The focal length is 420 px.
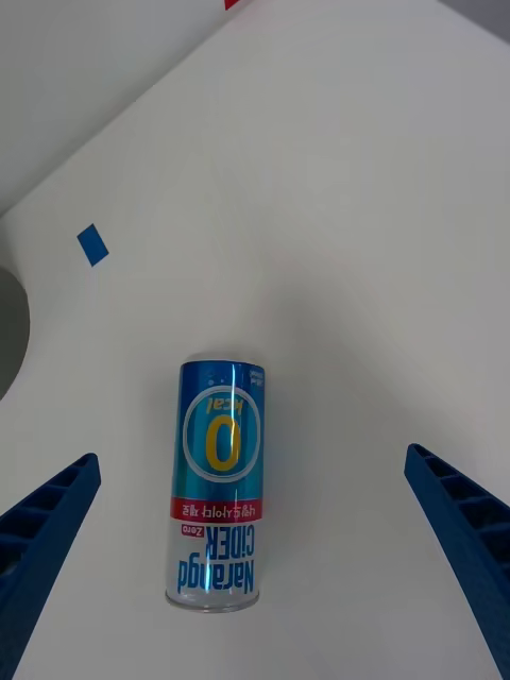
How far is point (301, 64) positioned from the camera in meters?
0.34

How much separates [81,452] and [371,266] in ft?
0.81

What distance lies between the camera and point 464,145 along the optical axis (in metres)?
0.28

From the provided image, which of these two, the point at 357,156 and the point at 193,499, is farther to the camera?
the point at 357,156

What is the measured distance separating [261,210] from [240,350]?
0.11 m

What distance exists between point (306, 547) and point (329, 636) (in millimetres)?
47

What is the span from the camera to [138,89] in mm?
391

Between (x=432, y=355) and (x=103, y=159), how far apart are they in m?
0.33

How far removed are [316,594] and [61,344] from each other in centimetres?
25.9

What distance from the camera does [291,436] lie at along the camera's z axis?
10.42 inches

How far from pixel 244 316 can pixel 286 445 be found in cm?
9.3

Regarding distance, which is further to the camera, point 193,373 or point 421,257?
point 421,257

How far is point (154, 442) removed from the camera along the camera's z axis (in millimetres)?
292

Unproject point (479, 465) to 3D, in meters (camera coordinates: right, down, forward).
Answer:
(0.127, 0.068, 0.229)

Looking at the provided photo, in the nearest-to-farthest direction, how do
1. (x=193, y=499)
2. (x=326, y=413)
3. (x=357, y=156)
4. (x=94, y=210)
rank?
(x=193, y=499) → (x=326, y=413) → (x=357, y=156) → (x=94, y=210)

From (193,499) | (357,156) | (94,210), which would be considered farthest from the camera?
(94,210)

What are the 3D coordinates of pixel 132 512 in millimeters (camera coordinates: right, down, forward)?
(-81, 116, 283)

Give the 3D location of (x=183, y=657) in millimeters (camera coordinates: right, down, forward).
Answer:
(-41, 191, 250)

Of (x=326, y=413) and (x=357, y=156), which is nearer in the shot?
(x=326, y=413)

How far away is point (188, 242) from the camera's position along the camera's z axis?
32.6cm

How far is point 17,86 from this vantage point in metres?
0.33

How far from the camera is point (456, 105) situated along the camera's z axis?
0.943 feet

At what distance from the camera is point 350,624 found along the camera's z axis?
0.750 feet
